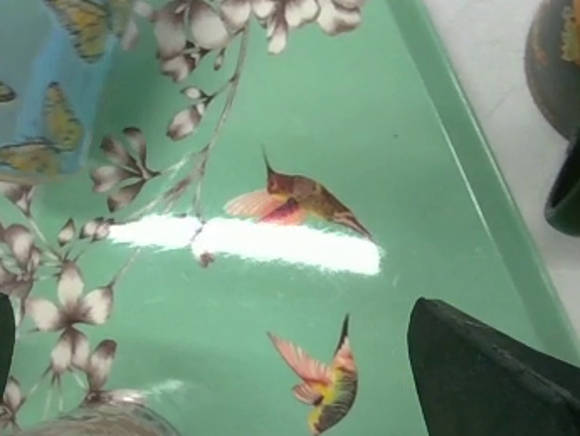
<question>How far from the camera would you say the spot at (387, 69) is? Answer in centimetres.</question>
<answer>33</answer>
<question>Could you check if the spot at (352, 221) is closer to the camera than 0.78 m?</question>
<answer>Yes</answer>
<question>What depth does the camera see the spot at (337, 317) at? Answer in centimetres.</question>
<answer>32</answer>
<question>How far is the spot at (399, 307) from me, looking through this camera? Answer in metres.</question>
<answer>0.32</answer>
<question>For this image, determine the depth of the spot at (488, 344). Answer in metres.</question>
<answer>0.12</answer>
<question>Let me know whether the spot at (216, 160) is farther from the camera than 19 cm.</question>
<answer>Yes</answer>
